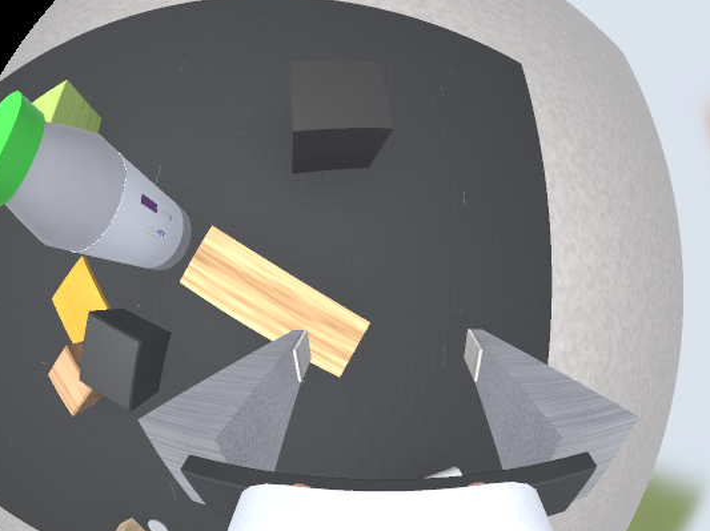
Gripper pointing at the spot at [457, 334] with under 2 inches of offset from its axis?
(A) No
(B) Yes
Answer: A
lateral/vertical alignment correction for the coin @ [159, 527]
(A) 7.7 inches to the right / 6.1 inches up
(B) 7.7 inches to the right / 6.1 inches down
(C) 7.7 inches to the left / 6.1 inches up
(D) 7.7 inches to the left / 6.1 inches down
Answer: D
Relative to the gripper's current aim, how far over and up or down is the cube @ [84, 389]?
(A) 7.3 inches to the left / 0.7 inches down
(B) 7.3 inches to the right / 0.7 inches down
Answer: A
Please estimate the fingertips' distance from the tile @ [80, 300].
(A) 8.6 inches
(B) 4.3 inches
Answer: A
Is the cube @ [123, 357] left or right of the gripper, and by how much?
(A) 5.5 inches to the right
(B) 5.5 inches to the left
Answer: B
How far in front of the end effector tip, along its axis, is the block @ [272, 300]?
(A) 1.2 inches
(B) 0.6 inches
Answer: A
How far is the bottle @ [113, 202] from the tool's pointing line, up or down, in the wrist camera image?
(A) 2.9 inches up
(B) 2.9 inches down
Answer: A
